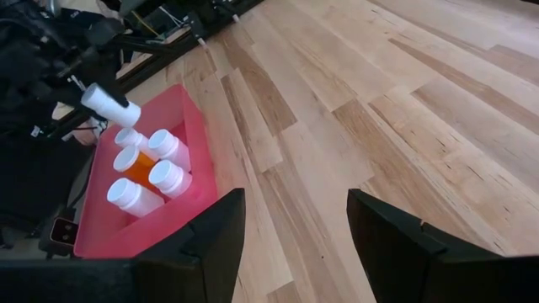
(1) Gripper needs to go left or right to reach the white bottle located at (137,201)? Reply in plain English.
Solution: To grasp the white bottle located at (137,201), the jaws have to slide left.
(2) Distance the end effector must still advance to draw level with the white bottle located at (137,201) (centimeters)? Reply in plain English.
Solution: The along-axis distance from the fingertips to the white bottle located at (137,201) works out to 22.9 cm.
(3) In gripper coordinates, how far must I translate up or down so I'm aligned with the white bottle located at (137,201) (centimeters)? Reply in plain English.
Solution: The TCP, moving up or down in gripper coordinates to center on the white bottle located at (137,201), needs to go 13.9 cm down.
